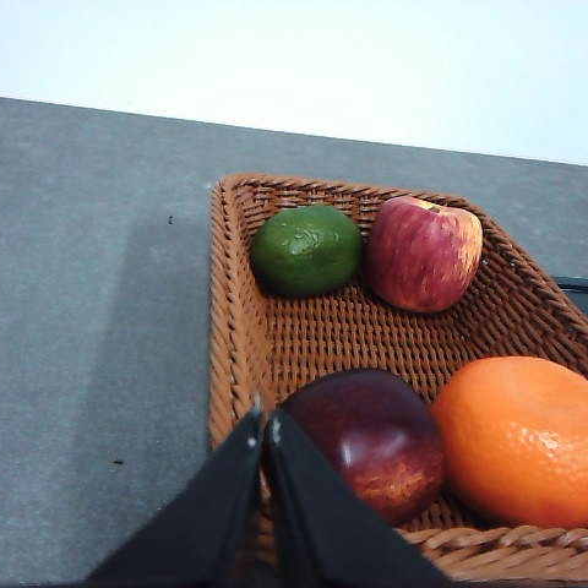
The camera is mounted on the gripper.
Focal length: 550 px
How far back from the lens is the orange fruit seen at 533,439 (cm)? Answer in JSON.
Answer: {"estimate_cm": 20.8}
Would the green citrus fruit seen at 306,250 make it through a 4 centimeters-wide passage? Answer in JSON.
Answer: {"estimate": false}
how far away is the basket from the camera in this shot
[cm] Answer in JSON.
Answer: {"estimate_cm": 34.1}
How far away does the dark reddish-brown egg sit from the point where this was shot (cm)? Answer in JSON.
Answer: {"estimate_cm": 19.5}
